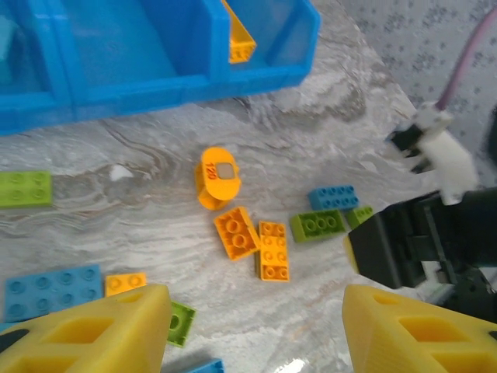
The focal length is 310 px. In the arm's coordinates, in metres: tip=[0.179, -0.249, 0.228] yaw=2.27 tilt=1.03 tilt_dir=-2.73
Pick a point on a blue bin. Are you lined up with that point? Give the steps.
Blue bin: at (179, 78)
Spot straight below the gripper: (153, 337)
Gap right in the image: about -0.021 m (measured in the arm's xy plane; from this camera angle, the point appears right of the landing spot)
Gap up in the image: about 0.245 m
Image right, in the arm's axes = (cos(yaw), sin(yaw)) = (cos(2.27), sin(2.27)) = (-0.644, 0.765)
Image up, in the arm's axes = (-sin(yaw), cos(yaw)) = (-0.765, -0.644)
Move = gap right * image right + gap up * image up = -0.021 * (-0.644, 0.765) + 0.245 * (-0.765, -0.644) = (-0.174, -0.174) m
Goal = tip + move = (0.179, -0.249) + (-0.174, -0.174) = (0.005, -0.423) m
Distance to move = sqrt((-0.174)^2 + (-0.174)^2) = 0.246 m
Lined up (within 0.02 m)? 0.246 >= 0.02, so no
